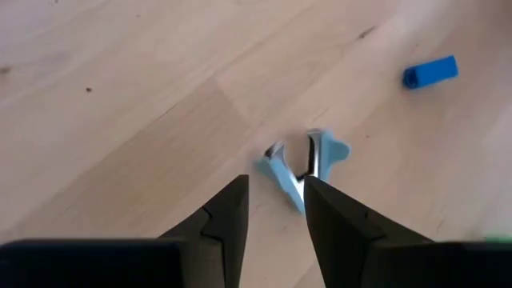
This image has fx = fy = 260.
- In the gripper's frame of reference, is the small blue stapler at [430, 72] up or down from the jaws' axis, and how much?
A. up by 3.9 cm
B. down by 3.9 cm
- A
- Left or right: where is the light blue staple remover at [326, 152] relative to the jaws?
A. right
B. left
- A
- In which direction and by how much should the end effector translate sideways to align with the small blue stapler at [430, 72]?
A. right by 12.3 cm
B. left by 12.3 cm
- A
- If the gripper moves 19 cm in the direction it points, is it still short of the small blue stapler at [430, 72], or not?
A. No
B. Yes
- A
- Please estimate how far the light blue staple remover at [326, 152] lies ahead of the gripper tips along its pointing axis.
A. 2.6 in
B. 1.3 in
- A
